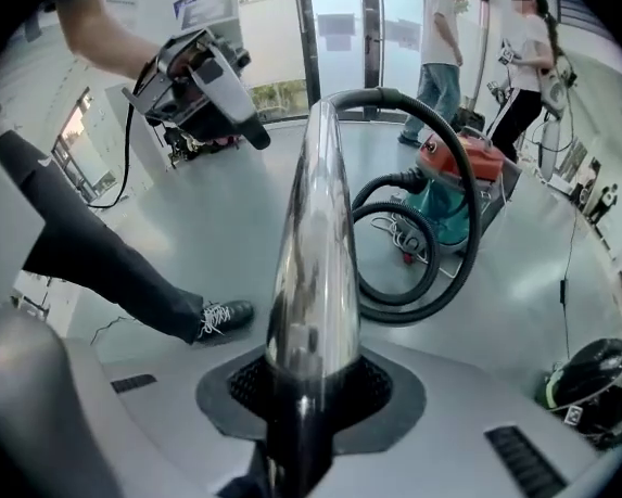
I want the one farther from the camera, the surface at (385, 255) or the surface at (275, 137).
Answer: The surface at (275, 137)
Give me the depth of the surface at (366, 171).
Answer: 1064 millimetres
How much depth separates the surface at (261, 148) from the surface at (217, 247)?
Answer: 570 millimetres
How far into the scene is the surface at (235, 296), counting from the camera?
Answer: 592 millimetres
